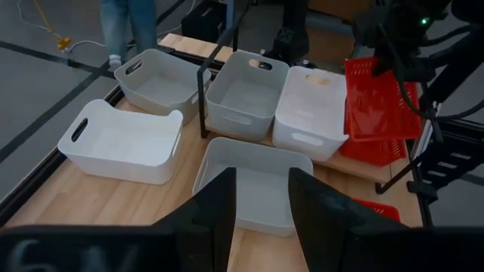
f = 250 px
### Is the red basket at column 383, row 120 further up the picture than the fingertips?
Yes.

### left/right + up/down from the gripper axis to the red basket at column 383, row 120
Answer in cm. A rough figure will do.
Right 22 cm, down 5 cm.

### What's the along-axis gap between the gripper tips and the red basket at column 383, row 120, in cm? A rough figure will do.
29 cm.

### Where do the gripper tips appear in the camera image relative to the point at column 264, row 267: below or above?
Above.

